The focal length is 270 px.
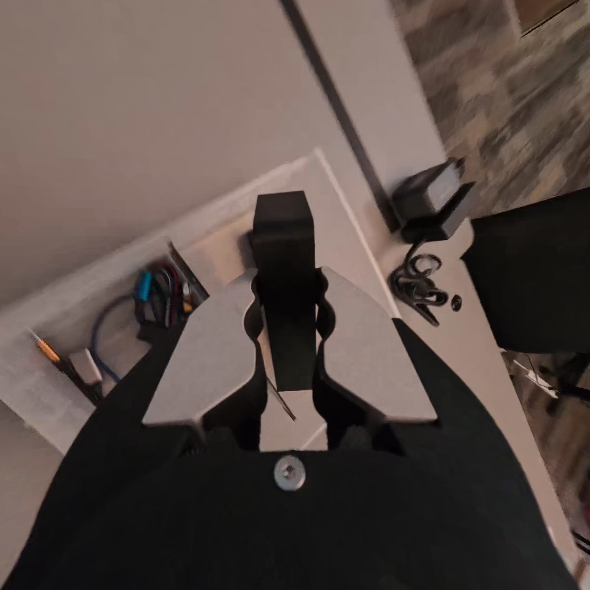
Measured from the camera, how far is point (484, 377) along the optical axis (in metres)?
0.589

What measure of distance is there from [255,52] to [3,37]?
218 millimetres

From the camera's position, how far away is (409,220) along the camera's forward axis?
0.398 metres

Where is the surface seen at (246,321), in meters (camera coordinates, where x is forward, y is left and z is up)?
(0.096, 0.018, -0.009)

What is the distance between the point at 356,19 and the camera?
0.349 metres

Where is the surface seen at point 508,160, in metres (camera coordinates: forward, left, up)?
(1.782, -1.438, 0.912)

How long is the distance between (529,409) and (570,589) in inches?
113.21

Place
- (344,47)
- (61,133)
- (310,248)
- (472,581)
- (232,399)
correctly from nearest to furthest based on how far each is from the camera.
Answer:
(472,581), (232,399), (310,248), (61,133), (344,47)

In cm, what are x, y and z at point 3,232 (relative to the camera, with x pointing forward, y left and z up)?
(21.2, 23.6, 5.0)

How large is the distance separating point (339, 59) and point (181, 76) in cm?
21.1

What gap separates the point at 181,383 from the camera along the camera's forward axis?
0.072m

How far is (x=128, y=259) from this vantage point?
177mm

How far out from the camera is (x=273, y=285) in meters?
0.115

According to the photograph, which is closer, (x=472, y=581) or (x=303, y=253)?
(x=472, y=581)

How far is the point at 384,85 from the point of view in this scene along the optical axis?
37.8cm

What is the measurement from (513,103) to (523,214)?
77.40 inches

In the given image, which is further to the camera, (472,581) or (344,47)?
(344,47)

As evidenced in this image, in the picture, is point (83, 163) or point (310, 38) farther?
point (310, 38)

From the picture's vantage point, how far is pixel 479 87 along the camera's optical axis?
63.17 inches

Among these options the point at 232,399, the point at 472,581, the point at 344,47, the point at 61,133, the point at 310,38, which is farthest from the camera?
the point at 344,47

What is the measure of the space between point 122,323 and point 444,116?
6.228 ft

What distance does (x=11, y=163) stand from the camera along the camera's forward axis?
8.29 inches

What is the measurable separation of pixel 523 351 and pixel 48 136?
105.5 centimetres
